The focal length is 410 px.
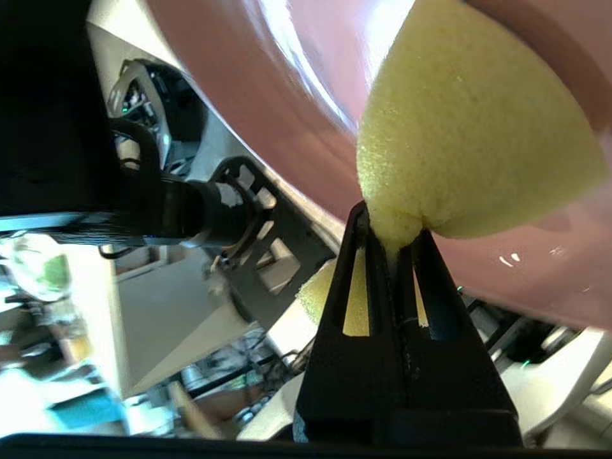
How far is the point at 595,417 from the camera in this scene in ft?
3.75

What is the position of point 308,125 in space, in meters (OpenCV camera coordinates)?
(0.001, -0.044, 0.174)

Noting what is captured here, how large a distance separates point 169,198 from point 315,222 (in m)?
0.18

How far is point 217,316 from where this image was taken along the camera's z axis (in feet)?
6.37

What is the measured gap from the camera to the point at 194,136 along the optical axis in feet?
9.14

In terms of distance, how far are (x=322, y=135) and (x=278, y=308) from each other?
0.41 m

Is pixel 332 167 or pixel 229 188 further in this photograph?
pixel 229 188

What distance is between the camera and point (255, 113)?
0.17 meters

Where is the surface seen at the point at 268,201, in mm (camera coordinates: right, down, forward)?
(-52, -40, 594)

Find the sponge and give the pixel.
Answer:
[466, 141]

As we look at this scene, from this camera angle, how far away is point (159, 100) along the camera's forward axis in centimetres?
266.1

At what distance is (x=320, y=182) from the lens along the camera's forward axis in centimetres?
18.3

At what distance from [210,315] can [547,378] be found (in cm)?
139.2

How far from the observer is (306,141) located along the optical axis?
17.8cm

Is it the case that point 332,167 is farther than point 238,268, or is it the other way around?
point 238,268

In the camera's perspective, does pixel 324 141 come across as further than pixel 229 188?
No

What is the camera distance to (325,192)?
7.23 inches

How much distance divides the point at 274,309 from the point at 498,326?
0.70m
